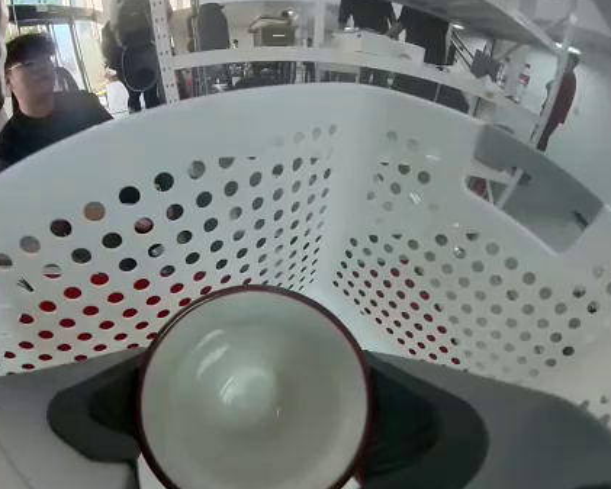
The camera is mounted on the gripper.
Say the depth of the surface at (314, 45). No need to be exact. 73 cm from the camera.
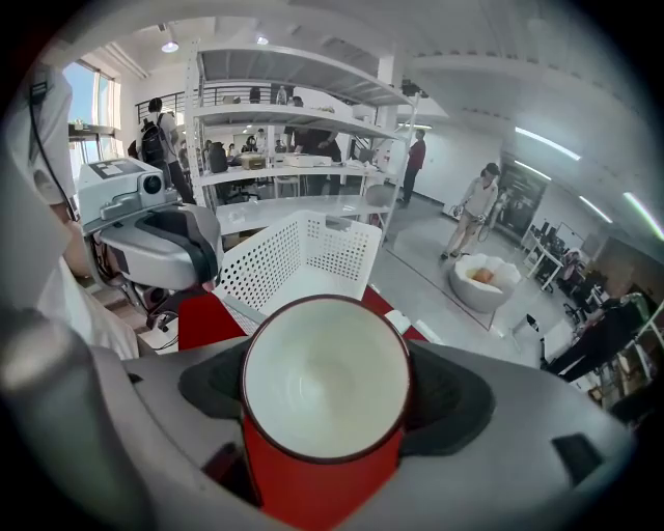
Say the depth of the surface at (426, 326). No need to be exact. 134 cm from the camera.
